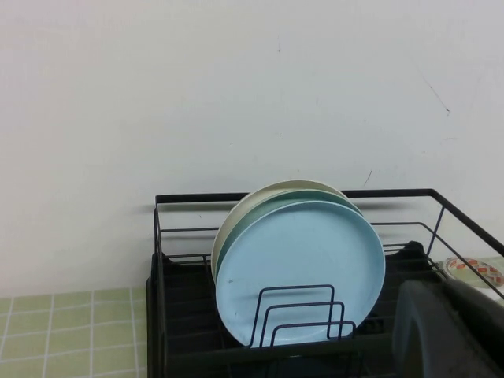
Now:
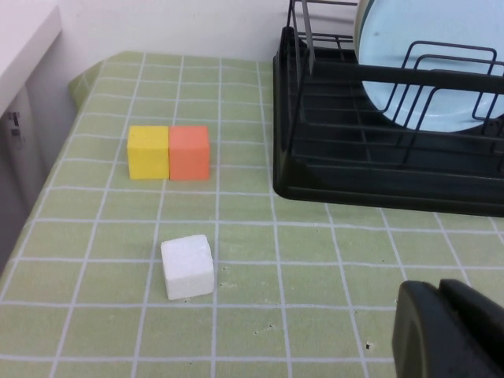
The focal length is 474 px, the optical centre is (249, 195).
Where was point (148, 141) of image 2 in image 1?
out of view
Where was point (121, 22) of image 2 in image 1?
out of view
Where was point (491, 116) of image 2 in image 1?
[343, 332]
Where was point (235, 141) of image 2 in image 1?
out of view
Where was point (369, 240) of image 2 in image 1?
out of view
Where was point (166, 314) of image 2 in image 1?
out of view
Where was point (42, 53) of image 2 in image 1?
out of view
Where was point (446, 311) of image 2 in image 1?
on the gripper
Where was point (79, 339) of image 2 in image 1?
out of view
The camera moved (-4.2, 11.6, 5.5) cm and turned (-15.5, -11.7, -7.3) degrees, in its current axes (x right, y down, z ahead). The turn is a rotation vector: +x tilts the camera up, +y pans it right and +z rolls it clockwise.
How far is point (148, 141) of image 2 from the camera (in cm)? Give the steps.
Same point in image 1: out of view, so can't triangulate
Depth ≈ 43.7 cm
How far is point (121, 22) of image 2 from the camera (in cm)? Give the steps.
Same point in image 1: out of view, so can't triangulate
Depth ≈ 64.6 cm
